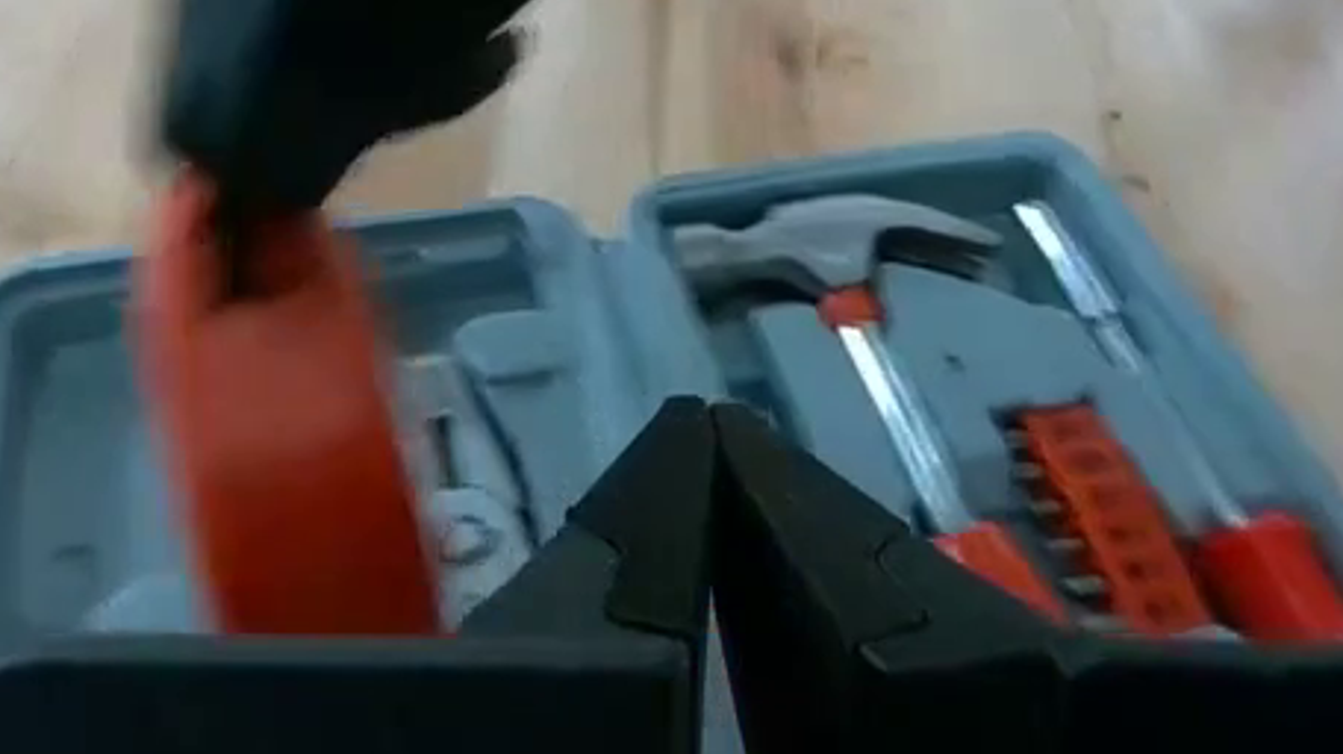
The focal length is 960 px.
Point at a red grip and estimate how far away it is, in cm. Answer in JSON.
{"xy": [1262, 564], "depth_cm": 18.2}
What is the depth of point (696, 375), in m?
0.195
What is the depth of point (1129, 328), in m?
0.230
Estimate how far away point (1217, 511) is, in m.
0.196
